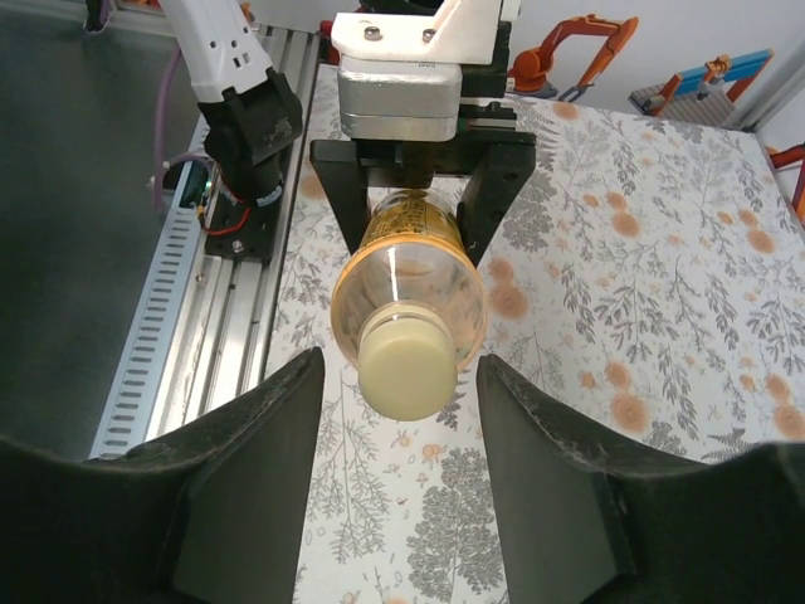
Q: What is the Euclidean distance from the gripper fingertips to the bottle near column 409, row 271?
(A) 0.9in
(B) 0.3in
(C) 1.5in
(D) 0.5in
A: C
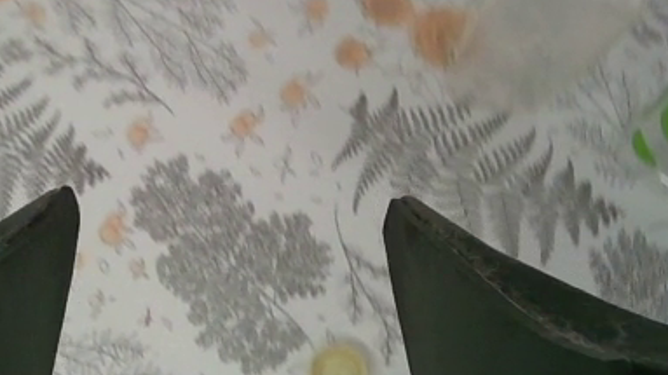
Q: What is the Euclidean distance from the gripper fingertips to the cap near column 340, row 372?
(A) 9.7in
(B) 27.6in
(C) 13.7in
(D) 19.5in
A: A
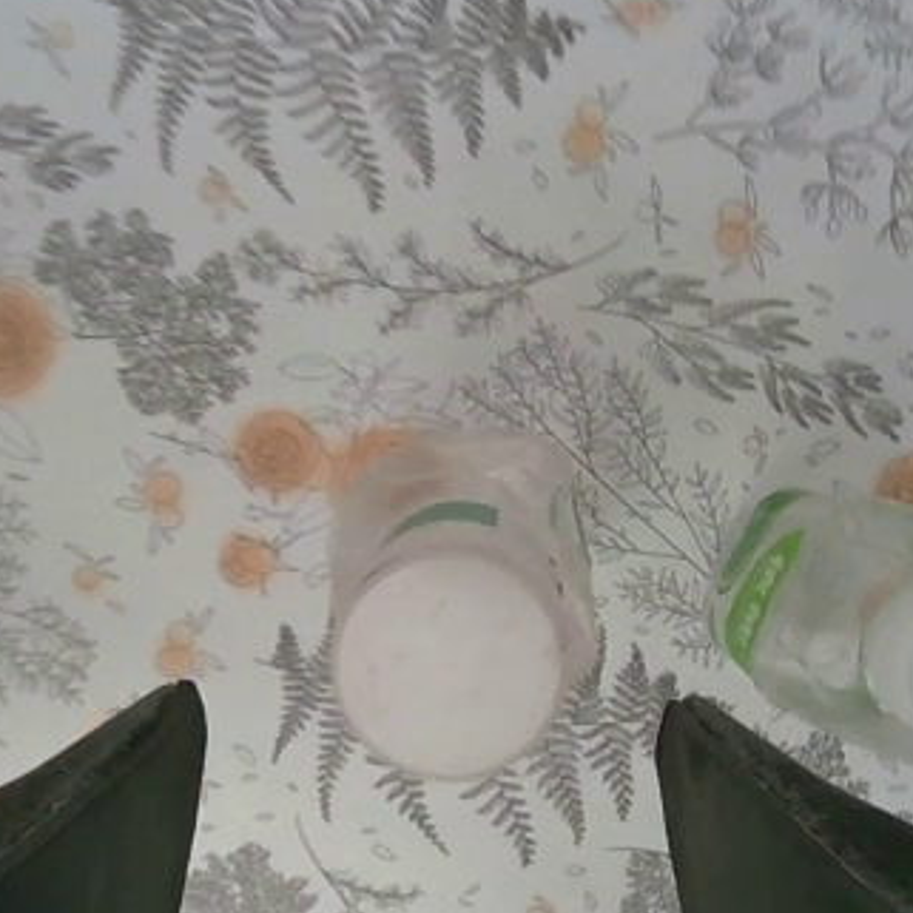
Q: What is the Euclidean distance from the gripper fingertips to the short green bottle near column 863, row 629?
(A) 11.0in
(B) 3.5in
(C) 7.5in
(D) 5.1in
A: D
